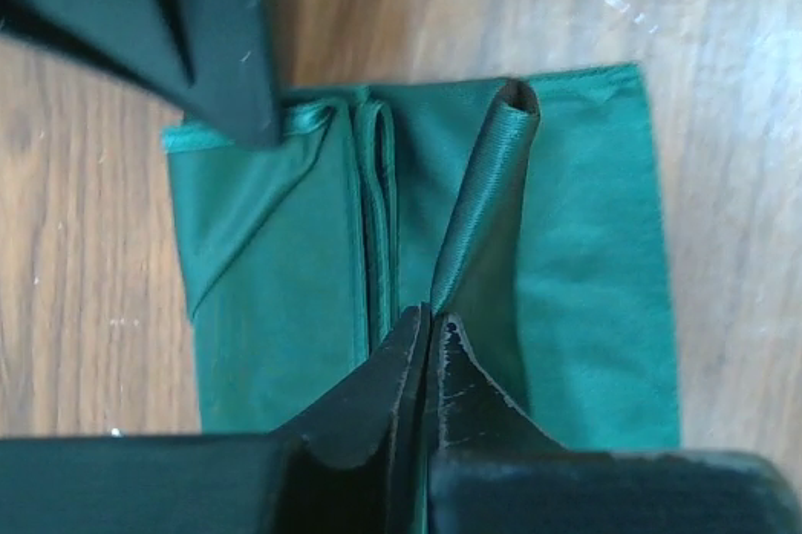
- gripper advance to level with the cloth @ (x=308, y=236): 0.050 m.
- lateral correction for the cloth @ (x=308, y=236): Left.
